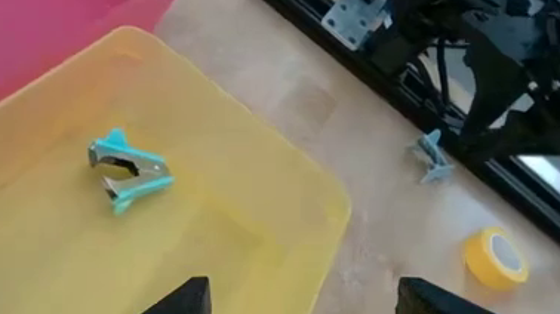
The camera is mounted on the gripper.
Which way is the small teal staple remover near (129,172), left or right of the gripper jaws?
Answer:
I'd say left.
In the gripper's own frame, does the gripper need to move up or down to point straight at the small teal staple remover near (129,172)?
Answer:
Move the gripper down.
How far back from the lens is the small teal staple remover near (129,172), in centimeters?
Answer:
Depth: 31.6 cm.
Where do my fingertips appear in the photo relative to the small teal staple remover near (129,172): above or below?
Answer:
In the photo, the fingertips are below the small teal staple remover near (129,172).
